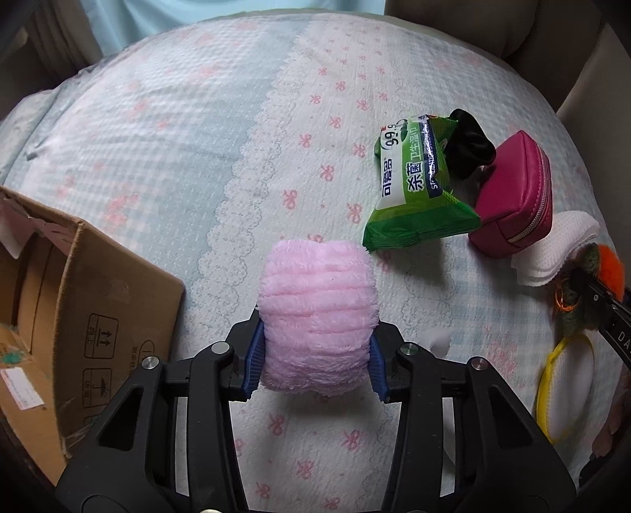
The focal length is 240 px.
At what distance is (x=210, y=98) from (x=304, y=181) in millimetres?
173

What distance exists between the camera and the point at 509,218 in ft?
0.390

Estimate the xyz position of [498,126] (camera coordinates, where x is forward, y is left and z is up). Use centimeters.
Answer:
(21.8, -23.3, 14.6)

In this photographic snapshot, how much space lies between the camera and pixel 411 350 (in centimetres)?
7.5

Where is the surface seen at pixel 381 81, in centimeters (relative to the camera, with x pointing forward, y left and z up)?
(23.7, -7.8, 19.0)

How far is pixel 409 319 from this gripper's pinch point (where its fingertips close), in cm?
6.5

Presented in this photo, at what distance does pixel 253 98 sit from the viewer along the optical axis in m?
0.225

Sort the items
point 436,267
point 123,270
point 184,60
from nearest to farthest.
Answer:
point 123,270, point 436,267, point 184,60

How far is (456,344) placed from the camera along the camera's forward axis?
0.135 m

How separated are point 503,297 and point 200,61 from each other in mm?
484

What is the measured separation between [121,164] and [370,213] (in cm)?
26.9

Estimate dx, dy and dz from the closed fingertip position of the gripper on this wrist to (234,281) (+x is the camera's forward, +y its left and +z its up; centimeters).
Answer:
(2.7, 5.5, 0.7)

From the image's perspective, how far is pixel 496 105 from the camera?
0.777 feet

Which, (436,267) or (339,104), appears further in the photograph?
(339,104)

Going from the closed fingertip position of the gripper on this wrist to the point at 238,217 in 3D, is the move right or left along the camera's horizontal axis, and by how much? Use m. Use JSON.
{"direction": "left", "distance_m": 0.057}

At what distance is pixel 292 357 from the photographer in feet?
0.287

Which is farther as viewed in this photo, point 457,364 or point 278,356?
point 278,356

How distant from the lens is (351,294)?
0.093m

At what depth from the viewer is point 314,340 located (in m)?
0.086

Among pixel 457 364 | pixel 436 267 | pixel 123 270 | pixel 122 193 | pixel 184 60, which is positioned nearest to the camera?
pixel 457 364

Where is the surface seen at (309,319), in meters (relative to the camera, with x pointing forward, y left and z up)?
(0.089, 0.002, -0.030)

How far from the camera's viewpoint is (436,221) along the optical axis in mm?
127

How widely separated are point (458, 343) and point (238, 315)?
15.2 centimetres

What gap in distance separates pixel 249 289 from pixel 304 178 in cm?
9.3

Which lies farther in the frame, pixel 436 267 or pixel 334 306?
pixel 436 267

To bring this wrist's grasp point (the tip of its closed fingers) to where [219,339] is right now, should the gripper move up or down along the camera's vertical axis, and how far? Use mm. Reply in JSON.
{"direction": "down", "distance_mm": 30}

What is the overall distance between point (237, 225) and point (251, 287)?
48mm
